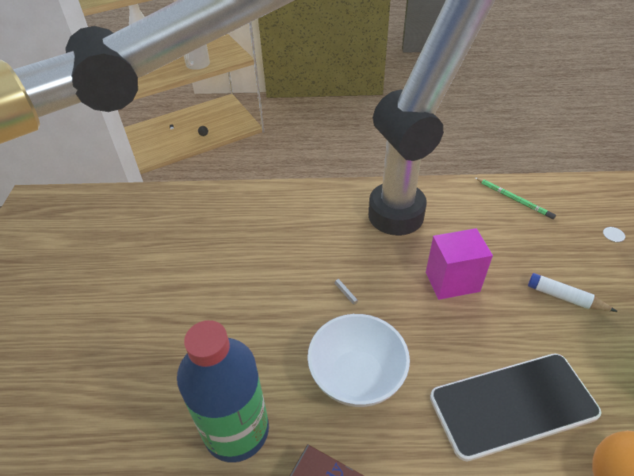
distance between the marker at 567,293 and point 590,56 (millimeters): 2253
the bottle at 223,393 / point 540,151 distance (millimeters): 1814
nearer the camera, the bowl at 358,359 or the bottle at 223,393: bottle
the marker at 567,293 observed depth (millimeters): 551
